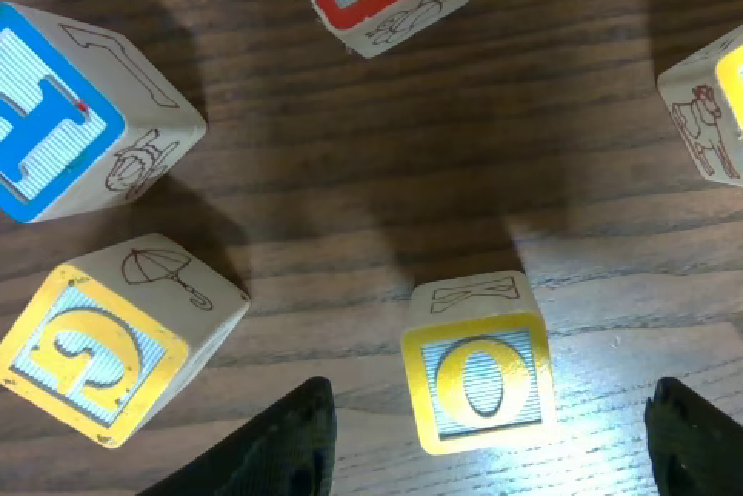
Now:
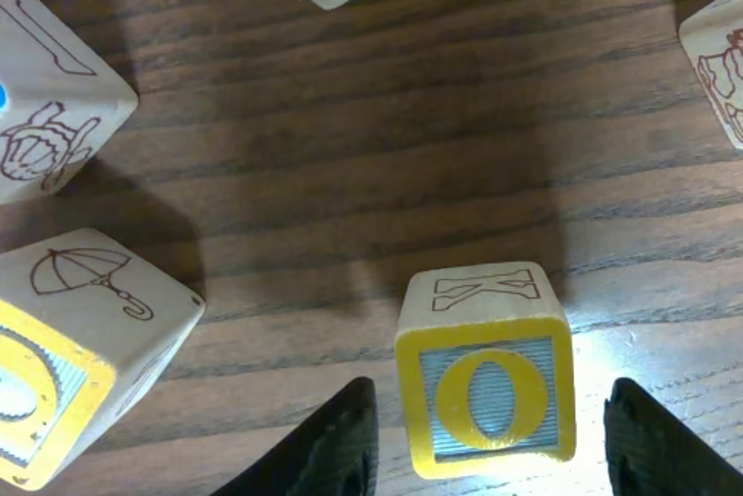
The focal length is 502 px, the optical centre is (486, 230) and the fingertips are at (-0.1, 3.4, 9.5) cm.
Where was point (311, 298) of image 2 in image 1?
[341, 298]
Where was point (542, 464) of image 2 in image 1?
[530, 439]
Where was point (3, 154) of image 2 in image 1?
[111, 170]
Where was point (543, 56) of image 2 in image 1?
[545, 99]
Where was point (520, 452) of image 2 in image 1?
[510, 428]
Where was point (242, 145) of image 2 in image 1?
[290, 167]
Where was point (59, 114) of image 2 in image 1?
[154, 139]
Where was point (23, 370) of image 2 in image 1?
[115, 345]
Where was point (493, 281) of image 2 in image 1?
[481, 287]
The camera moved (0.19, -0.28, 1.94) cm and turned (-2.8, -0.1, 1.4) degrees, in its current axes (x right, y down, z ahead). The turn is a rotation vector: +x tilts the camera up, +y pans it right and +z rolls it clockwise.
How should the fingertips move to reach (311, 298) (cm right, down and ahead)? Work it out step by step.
In image 1: (341, 298)
Lens distortion: small
Corrected for the turn = (341, 298) rotated by (2.8, 0.1, -1.4) degrees = (344, 277)
Parallax in x = 344 − 311 = 33 px
Pixels from centre = 344 − 486 = -142 px
Depth = (focal length × move right − pixels from centre × move ahead) ÷ parallax = (502 × 0.19 − (-142) × 1.94) ÷ 33 = (95.38 − (-275.48)) ÷ 33 = 370.86 ÷ 33 = 11.2 cm
Right of the camera = (x − centre x) × depth ÷ focal length = (311 − 486) × 11.2 ÷ 502 = -3.9 cm
Down from the camera = (y − centre y) × depth ÷ focal length = (298 − 230) × 11.2 ÷ 502 = 1.5 cm
Offset = (right, down, depth) − fingertips = (-3.9, 1.5, 11.2) − (-0.1, 3.4, 9.5) = (-3.8, -1.9, 1.7) cm
Between the fingers? no
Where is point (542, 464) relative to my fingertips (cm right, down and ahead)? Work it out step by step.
In image 1: (530, 439)
Lens distortion: small
Corrected for the turn = (530, 439) rotated by (2.8, 0.1, -1.4) degrees = (535, 410)
Parallax in y = 410 − 464 = -54 px
Pixels from centre = 410 − 230 = 180 px
Depth = (focal length × move down − pixels from centre × move ahead) ÷ parallax = (502 × (-0.28) − 180 × 1.94) ÷ (-54) = (-140.56 − 349.2) ÷ (-54) = -489.76 ÷ (-54) = 9.1 cm
Right of the camera = (x − centre x) × depth ÷ focal length = (542 − 486) × 9.1 ÷ 502 = 1.0 cm
Down from the camera = (y − centre y) × depth ÷ focal length = (464 − 230) × 9.1 ÷ 502 = 4.2 cm
Offset = (right, down, depth) − fingertips = (1.0, 4.2, 9.1) − (-0.1, 3.4, 9.5) = (1.1, 0.8, -0.4) cm
Between the fingers? yes
